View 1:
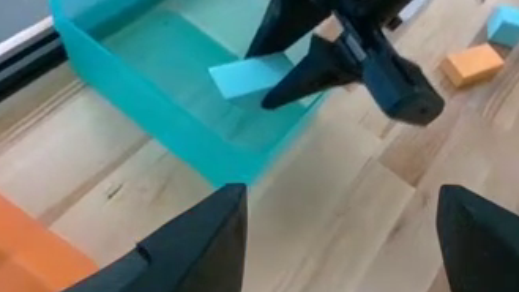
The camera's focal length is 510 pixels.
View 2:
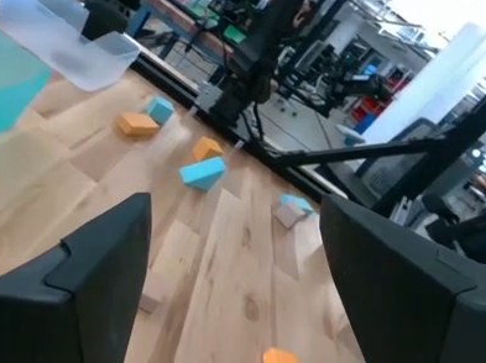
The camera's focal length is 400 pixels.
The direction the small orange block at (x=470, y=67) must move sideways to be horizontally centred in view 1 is left.
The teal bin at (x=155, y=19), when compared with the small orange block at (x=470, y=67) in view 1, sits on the left.
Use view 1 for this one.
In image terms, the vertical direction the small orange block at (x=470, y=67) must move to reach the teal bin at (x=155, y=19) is up.
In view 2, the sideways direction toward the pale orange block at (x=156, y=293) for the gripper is left.
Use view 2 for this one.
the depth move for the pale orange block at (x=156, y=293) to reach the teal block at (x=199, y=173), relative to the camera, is farther
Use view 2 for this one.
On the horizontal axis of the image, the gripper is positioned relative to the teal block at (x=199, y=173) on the right.
